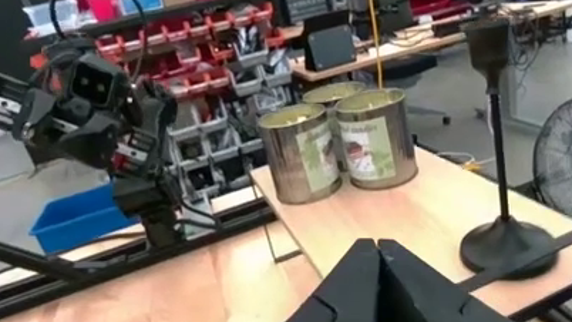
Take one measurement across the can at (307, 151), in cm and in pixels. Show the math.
True span ≈ 7.2 cm
Edge pixels: (267, 162), (332, 145)
Apparent span = √((332 − 267)² + (162 − 145)²) = 67 px
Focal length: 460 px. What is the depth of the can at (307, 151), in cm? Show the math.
Distance = focal length × true span / apparent span = 460 × 7.2 / 67 = 49.4 cm
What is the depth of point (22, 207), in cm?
373.5
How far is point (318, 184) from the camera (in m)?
0.493
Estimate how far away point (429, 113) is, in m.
3.798
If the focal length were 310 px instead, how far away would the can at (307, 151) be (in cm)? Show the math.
Distance = focal length × true span / apparent span = 310 × 7.2 / 67 = 33.3 cm
